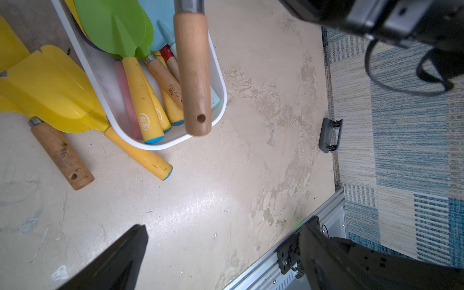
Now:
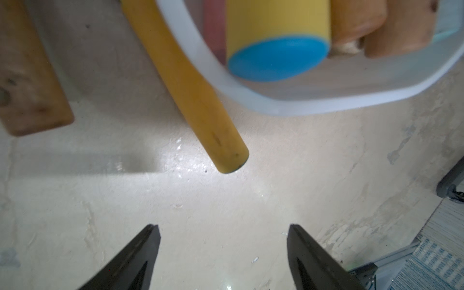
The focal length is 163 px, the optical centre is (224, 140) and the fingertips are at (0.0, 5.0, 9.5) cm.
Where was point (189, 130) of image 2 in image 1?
[144, 168]
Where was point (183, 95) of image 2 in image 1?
[135, 154]
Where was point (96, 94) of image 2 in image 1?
[98, 168]
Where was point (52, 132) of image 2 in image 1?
[88, 185]
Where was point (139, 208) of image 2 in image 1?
[129, 219]
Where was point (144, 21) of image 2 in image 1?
[113, 135]
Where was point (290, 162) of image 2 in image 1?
[206, 166]
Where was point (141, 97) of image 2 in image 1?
[117, 162]
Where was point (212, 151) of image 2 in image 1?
[154, 172]
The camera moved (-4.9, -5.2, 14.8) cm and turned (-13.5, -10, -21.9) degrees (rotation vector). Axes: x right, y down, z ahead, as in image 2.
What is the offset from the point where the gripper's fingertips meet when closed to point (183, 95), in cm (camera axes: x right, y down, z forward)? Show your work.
Same point in image 1: (135, 154)
Lens distortion: small
Without the rotation = (135, 154) rotated by (13.5, 10, 21.9) degrees = (175, 89)
Parallax in x = 175 − 183 = -8 px, too small to triangulate
Depth by eye ≈ 8.7 cm
Right of the camera = (x − centre x) × depth / focal length = (183 − 224) × 8.7 / 163 = -2.2 cm
Down from the camera = (y − centre y) × depth / focal length = (95 − 140) × 8.7 / 163 = -2.4 cm
From the fingertips = (right, down, depth) − fingertips = (-2.2, -2.4, 8.7) − (0.0, 5.0, 9.5) = (-2.2, -7.4, -0.8) cm
Between the fingers? no
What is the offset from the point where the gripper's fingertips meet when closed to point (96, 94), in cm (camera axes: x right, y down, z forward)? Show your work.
Same point in image 1: (98, 168)
Lens distortion: small
Without the rotation = (98, 168) rotated by (13.5, 10, 21.9) degrees = (142, 90)
Parallax in x = 142 − 96 = 46 px
Pixels from centre = 142 − 224 = -82 px
Depth = (focal length × move right − pixels from centre × move ahead) / parallax = (163 × (-4.9) − (-82) × 14.8) / 46 = (-798.7 − (-1213.6)) / 46 = 414.9 / 46 = 9.0 cm
Right of the camera = (x − centre x) × depth / focal length = (96 − 224) × 9.0 / 163 = -7.1 cm
Down from the camera = (y − centre y) × depth / focal length = (94 − 140) × 9.0 / 163 = -2.5 cm
From the fingertips = (right, down, depth) − fingertips = (-7.1, -2.5, 9.0) − (0.0, 5.0, 9.5) = (-7.1, -7.5, -0.5) cm
Between the fingers? no
